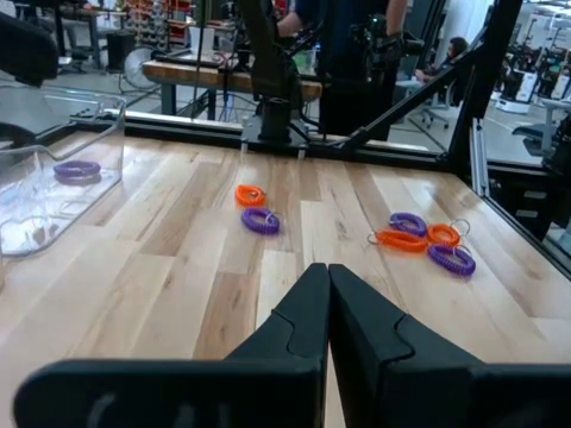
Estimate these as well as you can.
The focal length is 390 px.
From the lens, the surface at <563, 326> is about 13.9 in away.
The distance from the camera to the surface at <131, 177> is 22.0 in.
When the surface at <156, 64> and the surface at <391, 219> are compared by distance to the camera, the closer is the surface at <391, 219>.
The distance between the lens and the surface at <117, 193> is 20.0 in.
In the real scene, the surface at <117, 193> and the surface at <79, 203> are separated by 2.0 in, point to point.
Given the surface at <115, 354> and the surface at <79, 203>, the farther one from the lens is the surface at <79, 203>.
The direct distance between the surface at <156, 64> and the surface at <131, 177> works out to 38.9 in.
